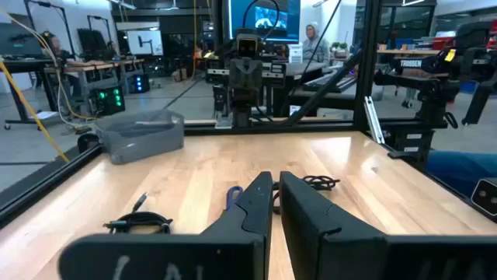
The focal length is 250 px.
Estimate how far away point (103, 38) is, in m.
4.993
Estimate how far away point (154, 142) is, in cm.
60.4
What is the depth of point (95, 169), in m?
0.550
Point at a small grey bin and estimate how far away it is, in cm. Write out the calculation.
Pixel: (144, 134)
Edges: (102, 142), (183, 130)
Apparent size = √((183 - 102)² + (142 - 130)²) = 82 px
Real size ≈ 18.4 cm
Distance = focal length × real size / apparent size = 250 × 18.4 / 82 = 56.1 cm
